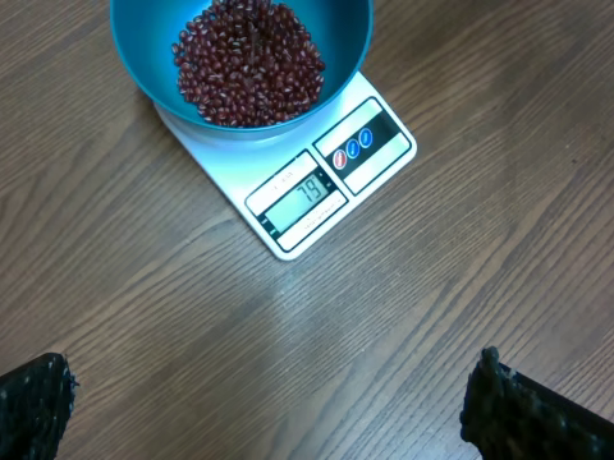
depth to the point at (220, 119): 12.2 in
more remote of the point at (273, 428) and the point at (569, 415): the point at (273, 428)
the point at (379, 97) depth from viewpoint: 13.9 in
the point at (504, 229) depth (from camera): 14.6 in
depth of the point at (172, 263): 13.1 in
